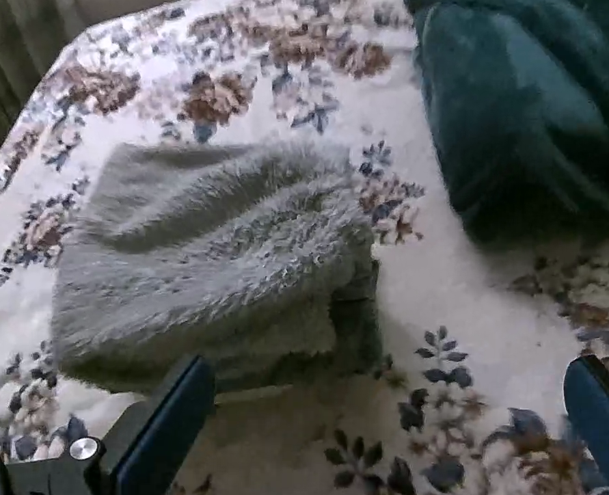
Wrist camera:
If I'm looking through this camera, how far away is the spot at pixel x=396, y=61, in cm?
68.8 cm.

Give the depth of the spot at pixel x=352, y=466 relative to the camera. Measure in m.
0.348 m.

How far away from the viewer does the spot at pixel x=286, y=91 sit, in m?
0.690 m.

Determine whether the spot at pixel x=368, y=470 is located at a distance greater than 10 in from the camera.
Yep.

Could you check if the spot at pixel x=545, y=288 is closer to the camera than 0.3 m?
Nope.

